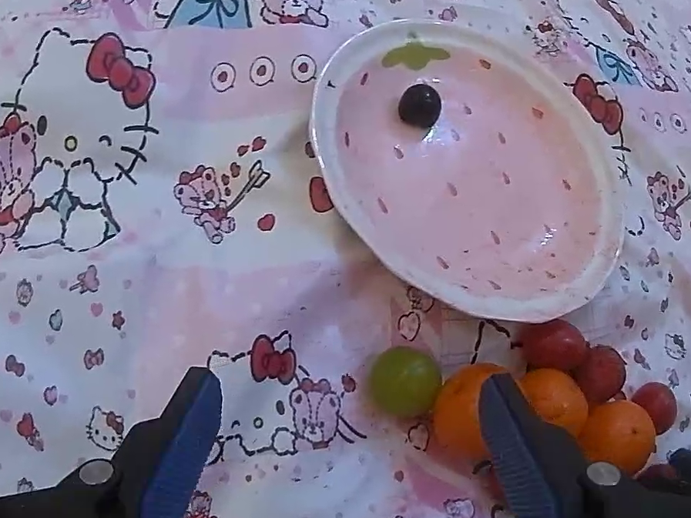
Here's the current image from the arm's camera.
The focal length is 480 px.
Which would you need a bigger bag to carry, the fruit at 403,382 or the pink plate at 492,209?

the pink plate

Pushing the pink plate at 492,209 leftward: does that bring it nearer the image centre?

yes

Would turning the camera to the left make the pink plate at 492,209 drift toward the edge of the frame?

yes

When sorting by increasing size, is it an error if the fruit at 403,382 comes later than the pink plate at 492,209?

yes

